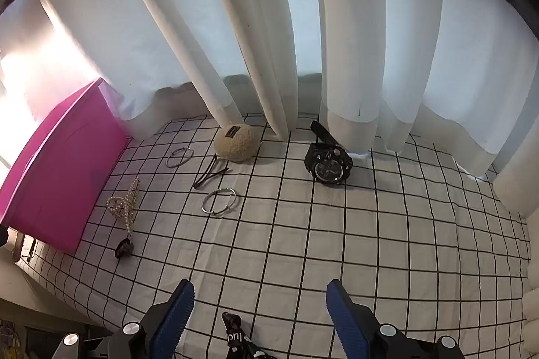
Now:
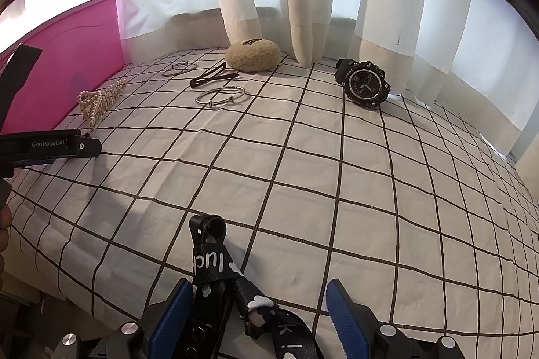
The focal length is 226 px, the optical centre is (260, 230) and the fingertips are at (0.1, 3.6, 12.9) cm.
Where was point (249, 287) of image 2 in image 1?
[254, 346]
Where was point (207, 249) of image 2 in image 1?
[233, 331]
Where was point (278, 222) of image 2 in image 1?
[266, 309]
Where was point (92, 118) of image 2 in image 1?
[125, 221]
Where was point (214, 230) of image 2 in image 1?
[236, 321]
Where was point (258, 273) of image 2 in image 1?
[258, 335]
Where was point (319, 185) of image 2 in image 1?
[289, 281]
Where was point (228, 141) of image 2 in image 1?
[231, 252]
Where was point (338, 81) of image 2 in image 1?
[307, 169]
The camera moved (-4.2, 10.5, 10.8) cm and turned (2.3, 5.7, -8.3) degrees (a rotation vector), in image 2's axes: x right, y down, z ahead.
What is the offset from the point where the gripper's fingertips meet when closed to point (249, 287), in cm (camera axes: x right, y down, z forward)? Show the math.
Match in image 1: (254, 346)
Lens distortion: too large to triangulate
Estimated depth ≈ 10.6 cm
Right of the camera = (x - centre x) * depth / focal length = (249 - 260) * 10.6 / 226 = -0.5 cm
Down from the camera = (y - centre y) * depth / focal length = (287 - 230) * 10.6 / 226 = 2.7 cm
Offset = (right, down, depth) - fingertips = (-0.5, 2.7, 10.6) - (0.1, 3.6, 12.9) = (-0.6, -0.9, -2.3) cm
Between the fingers? maybe
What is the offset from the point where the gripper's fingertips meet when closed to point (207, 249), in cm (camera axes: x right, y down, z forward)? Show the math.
Match in image 1: (233, 331)
Lens distortion: too large to triangulate
Estimated depth ≈ 11.2 cm
Right of the camera = (x - centre x) * depth / focal length = (207 - 260) * 11.2 / 226 = -2.6 cm
Down from the camera = (y - centre y) * depth / focal length = (249 - 230) * 11.2 / 226 = 0.9 cm
Offset = (right, down, depth) - fingertips = (-2.6, 0.9, 11.2) - (0.1, 3.6, 12.9) = (-2.7, -2.7, -1.7) cm
Between the fingers? no
